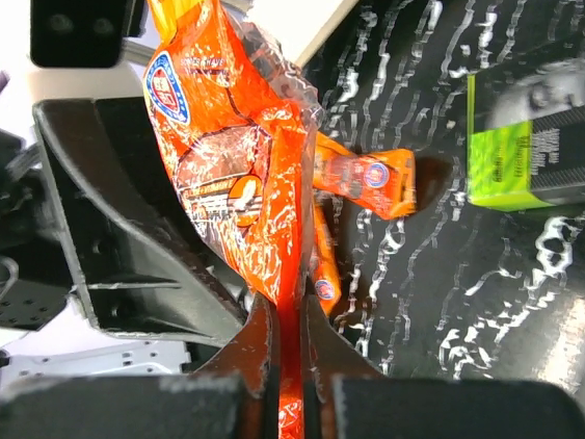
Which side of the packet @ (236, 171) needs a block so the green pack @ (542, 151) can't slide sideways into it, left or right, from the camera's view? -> Right
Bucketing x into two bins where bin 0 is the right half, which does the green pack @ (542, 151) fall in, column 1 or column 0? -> Column 0
